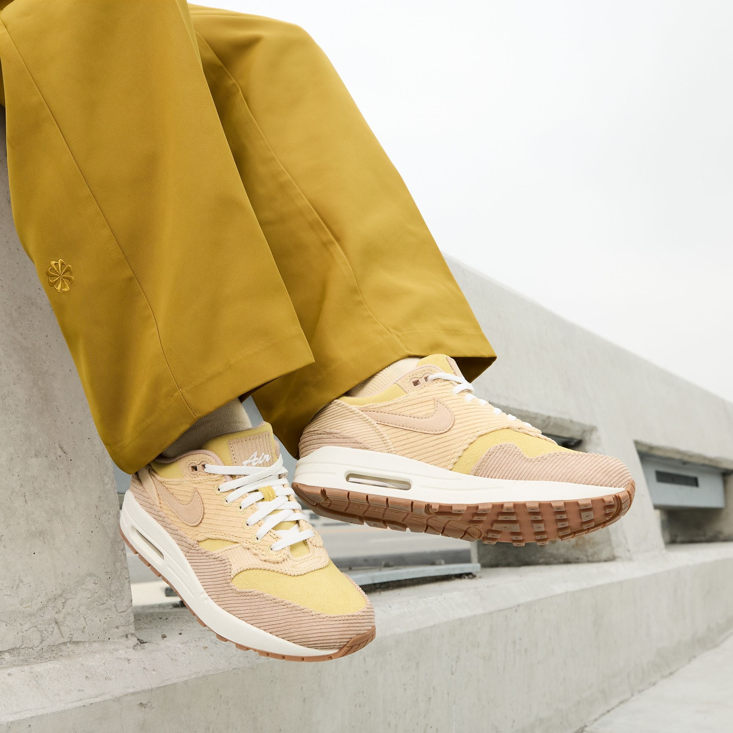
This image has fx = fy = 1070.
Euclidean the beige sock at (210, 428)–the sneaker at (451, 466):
19.6 centimetres
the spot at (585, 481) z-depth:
82.1 centimetres
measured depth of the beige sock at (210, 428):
85.1 centimetres
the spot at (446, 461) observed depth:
86.6 centimetres
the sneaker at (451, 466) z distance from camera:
86.4 centimetres
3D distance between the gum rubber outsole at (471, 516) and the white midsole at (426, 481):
4.6 centimetres
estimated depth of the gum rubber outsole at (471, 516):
84.2 centimetres
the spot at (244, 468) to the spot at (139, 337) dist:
13.1 centimetres
